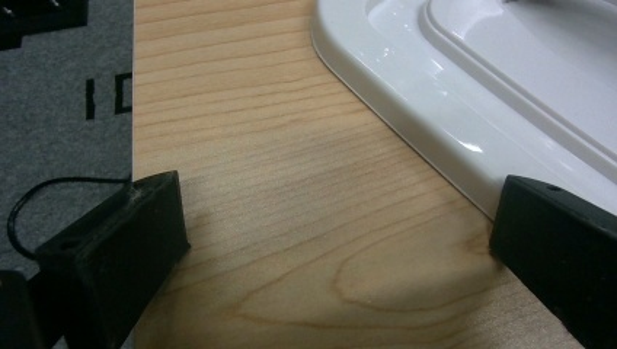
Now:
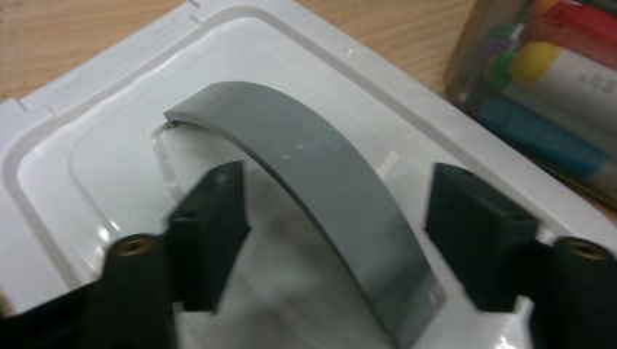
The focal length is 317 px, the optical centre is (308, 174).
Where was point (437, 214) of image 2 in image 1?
on the gripper
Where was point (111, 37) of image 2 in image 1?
out of view
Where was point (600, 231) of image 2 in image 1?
out of view
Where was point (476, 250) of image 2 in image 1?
on the gripper
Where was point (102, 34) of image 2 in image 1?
out of view
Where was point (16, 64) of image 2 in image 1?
out of view
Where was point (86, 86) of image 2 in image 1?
out of view
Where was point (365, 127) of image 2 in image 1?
out of view
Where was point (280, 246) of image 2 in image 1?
out of view
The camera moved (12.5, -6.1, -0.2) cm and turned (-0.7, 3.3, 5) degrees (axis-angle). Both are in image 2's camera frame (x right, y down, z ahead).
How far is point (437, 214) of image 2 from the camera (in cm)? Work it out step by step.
Match in image 1: it moves with the camera, so can't triangulate
Depth by eye ≈ 9.3 cm
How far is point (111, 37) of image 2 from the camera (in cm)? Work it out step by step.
Match in image 1: out of view, so can't triangulate
Depth by eye ≈ 17.1 cm
